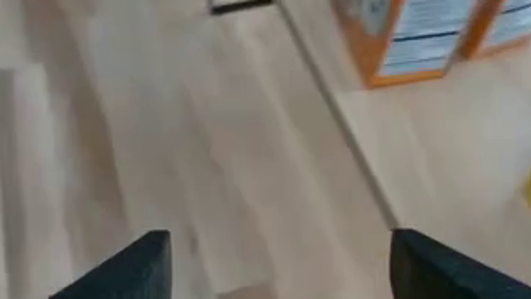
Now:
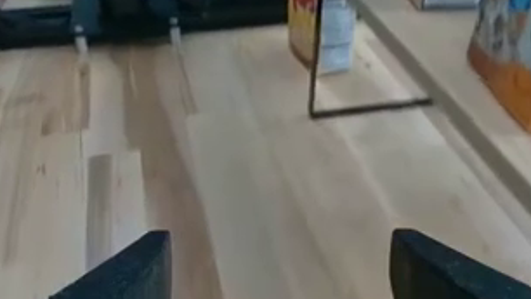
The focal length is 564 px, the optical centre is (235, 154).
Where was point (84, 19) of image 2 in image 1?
out of view
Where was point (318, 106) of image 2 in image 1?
[217, 0]
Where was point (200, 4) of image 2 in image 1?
out of view
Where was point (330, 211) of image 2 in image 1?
[226, 117]
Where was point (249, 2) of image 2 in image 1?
out of view
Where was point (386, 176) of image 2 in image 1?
[279, 75]
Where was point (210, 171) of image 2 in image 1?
[113, 81]
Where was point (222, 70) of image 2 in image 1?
out of view
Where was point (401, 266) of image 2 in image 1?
on the gripper
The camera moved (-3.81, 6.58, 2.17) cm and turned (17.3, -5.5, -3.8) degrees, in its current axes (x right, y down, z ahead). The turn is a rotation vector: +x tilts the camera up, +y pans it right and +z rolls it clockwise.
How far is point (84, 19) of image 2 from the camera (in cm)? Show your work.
In image 1: out of view, so can't triangulate
Depth by eye ≈ 64.0 cm
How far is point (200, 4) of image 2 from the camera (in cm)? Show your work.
In image 1: out of view, so can't triangulate
Depth by eye ≈ 70.2 cm
